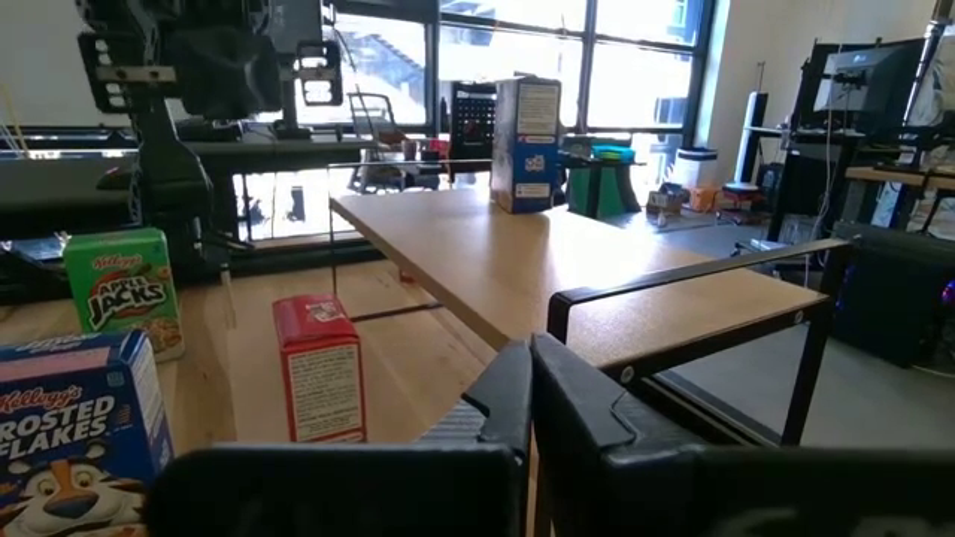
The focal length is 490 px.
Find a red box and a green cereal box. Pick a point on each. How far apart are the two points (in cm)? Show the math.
Red box: at (320, 345), depth ≈ 26.7 cm
Green cereal box: at (117, 261), depth ≈ 42.4 cm
Gap in the image plane ≈ 24.0 cm
Depth gap = 42.4 − 26.7 = 15.7 cm
Total distance = √(gap in the image plane² + depth gap²) = √(24.0² + 15.7²) = 28.7 cm
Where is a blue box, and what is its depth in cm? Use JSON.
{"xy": [525, 173], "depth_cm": 45.6}
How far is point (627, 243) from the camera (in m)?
0.372
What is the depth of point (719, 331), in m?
0.230
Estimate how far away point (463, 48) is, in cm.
407.0
